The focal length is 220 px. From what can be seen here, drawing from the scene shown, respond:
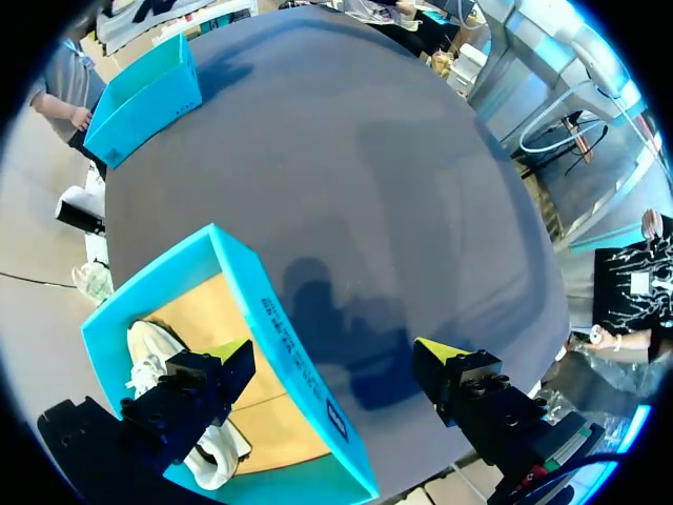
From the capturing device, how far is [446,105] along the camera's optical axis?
416 mm

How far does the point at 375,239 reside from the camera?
34.1cm

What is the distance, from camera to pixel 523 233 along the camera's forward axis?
37.4cm

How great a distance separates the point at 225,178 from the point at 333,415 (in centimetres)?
40.2

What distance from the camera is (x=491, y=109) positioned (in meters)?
0.546

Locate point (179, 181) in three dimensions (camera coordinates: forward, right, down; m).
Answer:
(0.333, -0.298, -0.146)

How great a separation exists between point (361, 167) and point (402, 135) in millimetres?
128

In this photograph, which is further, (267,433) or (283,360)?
(267,433)

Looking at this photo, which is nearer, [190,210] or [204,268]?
[204,268]

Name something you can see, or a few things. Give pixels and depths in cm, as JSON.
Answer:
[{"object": "shoe", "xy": [159, 352], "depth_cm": 22.4}]

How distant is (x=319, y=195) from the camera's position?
346 mm

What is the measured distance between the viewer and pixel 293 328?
1.017ft

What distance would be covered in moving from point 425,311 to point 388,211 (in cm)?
17.3

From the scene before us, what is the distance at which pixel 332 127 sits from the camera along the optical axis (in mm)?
372

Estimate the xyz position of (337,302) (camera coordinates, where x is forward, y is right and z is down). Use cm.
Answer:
(32.1, 0.3, 6.6)

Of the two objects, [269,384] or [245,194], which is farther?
[245,194]

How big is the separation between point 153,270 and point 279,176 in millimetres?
248

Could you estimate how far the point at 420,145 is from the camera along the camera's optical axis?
38.1cm
